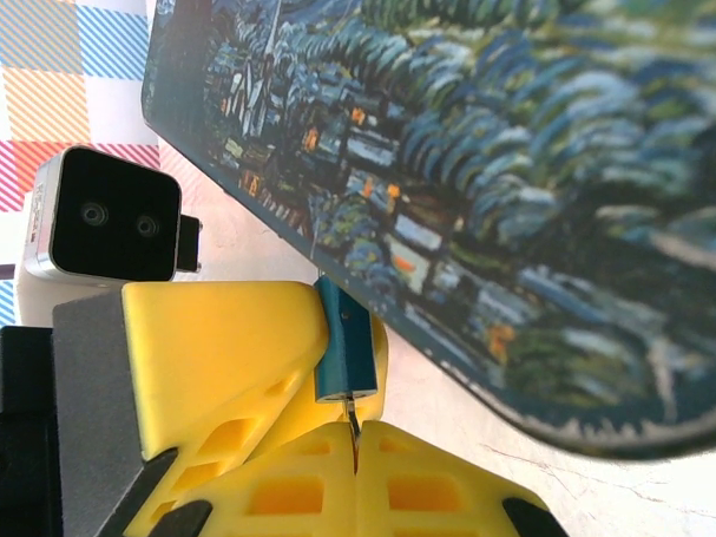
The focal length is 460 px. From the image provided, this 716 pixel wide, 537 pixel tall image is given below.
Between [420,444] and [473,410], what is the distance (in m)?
0.104

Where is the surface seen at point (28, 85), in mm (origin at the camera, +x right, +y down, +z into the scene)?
(-415, -231, 571)

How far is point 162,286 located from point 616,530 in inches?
5.53

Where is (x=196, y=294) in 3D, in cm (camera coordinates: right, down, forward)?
(-3.2, 0.5, 9.0)

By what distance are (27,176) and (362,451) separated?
2.210 feet

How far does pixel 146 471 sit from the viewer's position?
77 mm

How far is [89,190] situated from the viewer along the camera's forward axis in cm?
14.3

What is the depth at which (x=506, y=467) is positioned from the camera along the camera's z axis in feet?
0.541

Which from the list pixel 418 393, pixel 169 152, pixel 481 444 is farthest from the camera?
pixel 169 152

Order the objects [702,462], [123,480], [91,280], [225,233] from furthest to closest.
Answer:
[225,233] → [91,280] → [702,462] → [123,480]

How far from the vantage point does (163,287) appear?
3.53 inches

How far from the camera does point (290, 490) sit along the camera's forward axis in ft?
0.236

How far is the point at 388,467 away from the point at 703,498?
9.3 cm

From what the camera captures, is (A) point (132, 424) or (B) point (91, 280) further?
(B) point (91, 280)

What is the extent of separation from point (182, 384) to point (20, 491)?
0.059 metres

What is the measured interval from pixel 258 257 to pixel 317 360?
260 mm

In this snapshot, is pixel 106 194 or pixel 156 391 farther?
pixel 106 194

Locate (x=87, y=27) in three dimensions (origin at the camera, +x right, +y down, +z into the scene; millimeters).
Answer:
(-358, -319, 602)

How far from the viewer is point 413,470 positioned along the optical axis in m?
0.072

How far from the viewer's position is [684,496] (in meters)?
0.117

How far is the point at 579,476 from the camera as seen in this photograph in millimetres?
141

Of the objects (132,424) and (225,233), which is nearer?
(132,424)

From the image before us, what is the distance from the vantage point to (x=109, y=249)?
0.148 m
